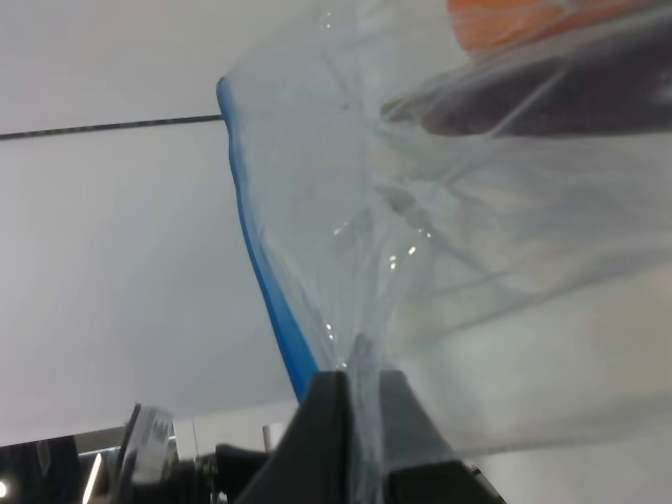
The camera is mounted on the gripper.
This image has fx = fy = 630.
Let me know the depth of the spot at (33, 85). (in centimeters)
About 60.2 cm
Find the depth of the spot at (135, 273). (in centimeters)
About 67.0 cm
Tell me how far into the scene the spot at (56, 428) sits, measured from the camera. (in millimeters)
About 701 mm
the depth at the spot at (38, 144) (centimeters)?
About 61.9 cm
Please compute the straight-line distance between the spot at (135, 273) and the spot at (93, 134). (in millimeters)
About 147 mm
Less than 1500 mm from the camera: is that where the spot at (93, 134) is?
Yes
